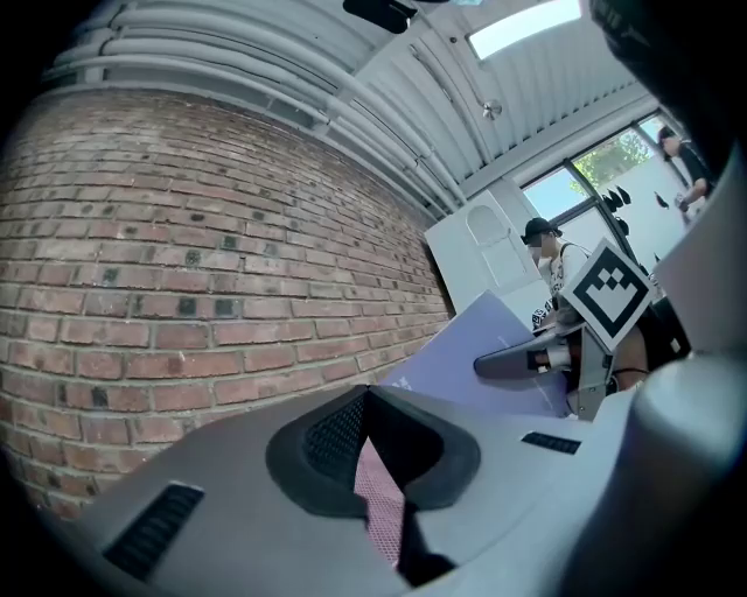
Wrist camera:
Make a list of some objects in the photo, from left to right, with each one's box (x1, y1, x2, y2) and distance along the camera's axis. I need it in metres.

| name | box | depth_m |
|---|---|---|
| purple board | [382, 292, 570, 416] | 0.207 |
| white door | [426, 191, 550, 329] | 0.997 |

